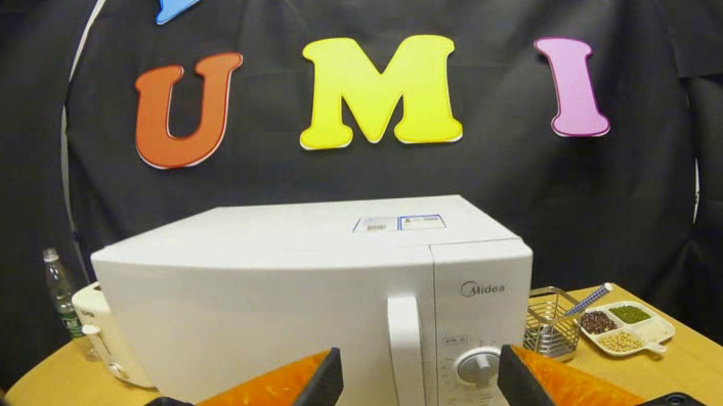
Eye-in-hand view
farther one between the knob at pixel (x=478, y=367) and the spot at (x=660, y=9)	spot at (x=660, y=9)
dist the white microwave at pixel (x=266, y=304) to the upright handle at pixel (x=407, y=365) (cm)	11
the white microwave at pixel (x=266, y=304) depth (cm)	23
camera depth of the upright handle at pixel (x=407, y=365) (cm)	21
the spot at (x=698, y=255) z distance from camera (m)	0.50
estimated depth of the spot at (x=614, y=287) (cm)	48
